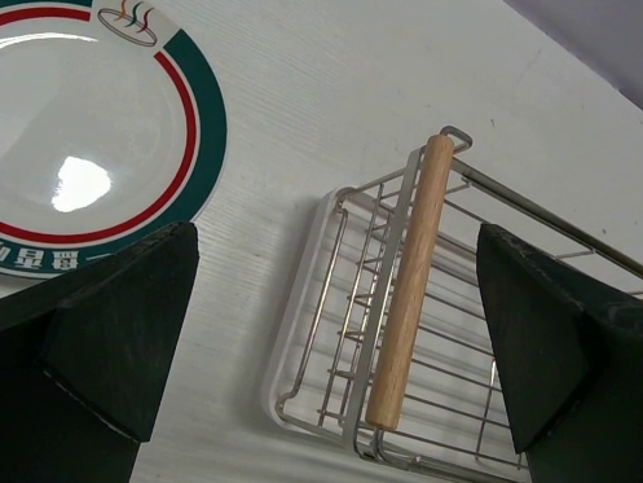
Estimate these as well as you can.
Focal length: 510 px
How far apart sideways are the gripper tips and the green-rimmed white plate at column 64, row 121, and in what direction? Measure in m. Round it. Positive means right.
-0.18
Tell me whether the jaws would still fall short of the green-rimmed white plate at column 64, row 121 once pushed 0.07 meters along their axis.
yep
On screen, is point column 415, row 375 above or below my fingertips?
below
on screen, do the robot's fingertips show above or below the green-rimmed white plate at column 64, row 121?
below
